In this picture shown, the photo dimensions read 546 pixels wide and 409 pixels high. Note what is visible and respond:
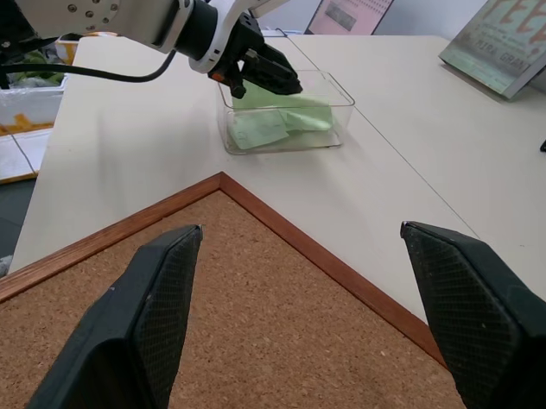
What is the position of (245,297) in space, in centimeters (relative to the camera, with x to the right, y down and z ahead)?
(-1.9, 6.4, 23.3)

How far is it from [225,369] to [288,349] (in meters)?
0.041

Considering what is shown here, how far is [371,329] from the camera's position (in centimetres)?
22.7

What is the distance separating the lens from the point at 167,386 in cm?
7.0

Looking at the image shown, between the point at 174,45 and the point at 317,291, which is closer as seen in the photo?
the point at 317,291

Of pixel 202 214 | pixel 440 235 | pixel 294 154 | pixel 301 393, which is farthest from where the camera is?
pixel 294 154

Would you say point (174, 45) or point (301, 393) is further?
point (174, 45)

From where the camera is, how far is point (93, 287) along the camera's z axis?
0.732ft

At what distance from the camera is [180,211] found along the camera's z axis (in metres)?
0.289

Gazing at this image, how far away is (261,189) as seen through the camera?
1.090ft

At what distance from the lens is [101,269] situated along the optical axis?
23.5cm

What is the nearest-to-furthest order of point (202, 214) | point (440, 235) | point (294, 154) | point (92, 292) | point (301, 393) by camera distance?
point (440, 235)
point (301, 393)
point (92, 292)
point (202, 214)
point (294, 154)

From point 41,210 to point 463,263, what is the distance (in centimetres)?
31.8

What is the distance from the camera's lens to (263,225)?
0.288 meters

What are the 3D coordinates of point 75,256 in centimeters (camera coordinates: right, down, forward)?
(-14.3, 3.8, 24.1)

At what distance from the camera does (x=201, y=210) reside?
0.962 feet

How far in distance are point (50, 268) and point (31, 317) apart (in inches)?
1.50

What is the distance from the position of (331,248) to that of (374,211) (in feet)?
0.235

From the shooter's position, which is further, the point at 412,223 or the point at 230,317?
the point at 230,317

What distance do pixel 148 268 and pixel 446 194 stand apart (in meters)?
0.360

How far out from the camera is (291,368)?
20.1 cm

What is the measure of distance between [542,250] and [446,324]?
1.036ft

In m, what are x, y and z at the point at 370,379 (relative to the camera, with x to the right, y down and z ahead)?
(0.058, 0.105, 0.202)
